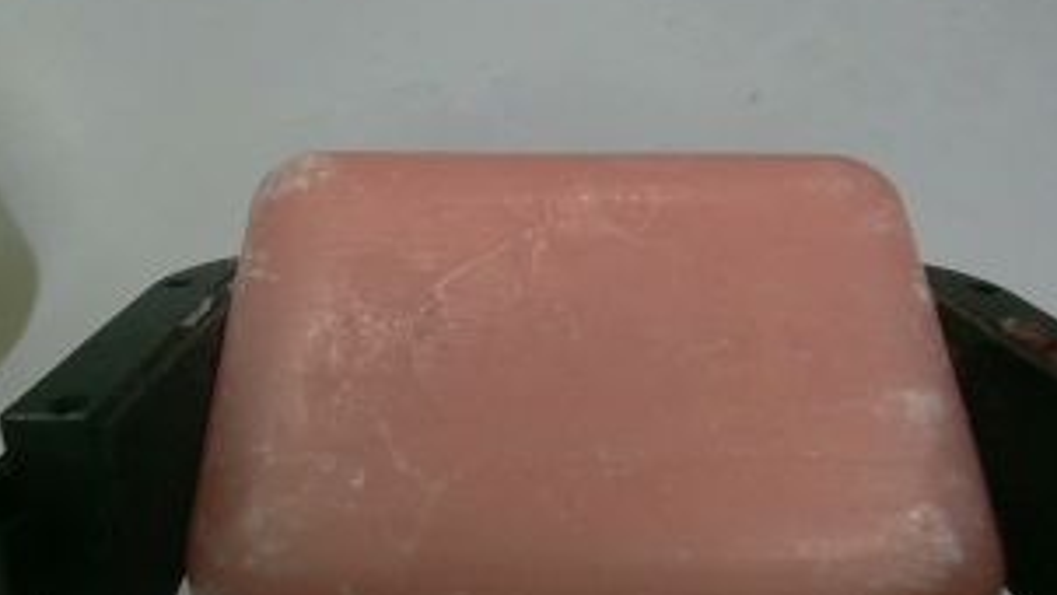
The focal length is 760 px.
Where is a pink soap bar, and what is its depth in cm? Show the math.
Position in the image: (589, 425)
Edge pixels: (220, 394), (962, 402)
Span in pixels = sqrt((962 - 220)**2 + (402 - 394)**2) = 742 px
Actual span ~ 7.1 cm
Distance = focal length * actual span / span in pixels = 760 * 7.1 / 742 = 7.3 cm
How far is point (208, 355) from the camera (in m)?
0.079
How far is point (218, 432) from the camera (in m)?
0.073
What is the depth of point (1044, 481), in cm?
6.9
